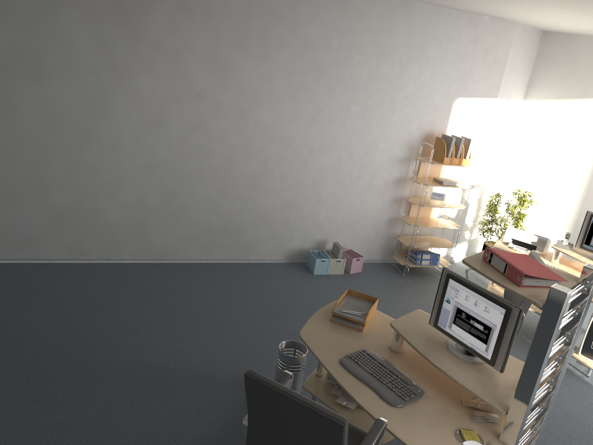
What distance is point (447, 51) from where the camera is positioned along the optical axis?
18.7 feet

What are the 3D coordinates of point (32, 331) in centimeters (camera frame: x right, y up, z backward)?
(-206, -85, -402)

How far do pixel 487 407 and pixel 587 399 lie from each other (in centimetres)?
212

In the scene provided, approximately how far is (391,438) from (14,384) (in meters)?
2.48

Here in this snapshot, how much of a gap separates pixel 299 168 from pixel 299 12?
1.59 meters

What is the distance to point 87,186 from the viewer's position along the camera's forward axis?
198 inches

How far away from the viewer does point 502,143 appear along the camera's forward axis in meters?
6.66

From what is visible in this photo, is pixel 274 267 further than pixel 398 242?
No

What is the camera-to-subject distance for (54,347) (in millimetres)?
3862

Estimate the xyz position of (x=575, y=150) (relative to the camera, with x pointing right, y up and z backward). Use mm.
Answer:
(3441, 888, -6324)

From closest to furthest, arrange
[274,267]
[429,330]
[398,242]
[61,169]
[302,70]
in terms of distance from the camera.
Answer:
[429,330], [61,169], [302,70], [274,267], [398,242]

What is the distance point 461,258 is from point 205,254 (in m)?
3.46

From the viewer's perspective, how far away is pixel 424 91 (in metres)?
5.79

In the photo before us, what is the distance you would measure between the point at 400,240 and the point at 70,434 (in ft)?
13.6

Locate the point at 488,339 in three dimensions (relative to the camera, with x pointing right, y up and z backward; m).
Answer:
(1.02, -0.62, -2.73)

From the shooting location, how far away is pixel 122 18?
15.1 feet

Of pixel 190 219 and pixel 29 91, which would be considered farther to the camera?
pixel 190 219

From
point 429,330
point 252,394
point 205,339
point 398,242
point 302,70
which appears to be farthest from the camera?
point 398,242

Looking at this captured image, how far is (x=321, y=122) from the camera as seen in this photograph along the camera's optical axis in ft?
18.2

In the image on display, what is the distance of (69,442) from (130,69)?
10.6 ft

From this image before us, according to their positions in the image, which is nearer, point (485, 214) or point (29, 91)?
point (29, 91)

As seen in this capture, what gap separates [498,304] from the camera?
105 inches

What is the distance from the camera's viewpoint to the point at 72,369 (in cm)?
365
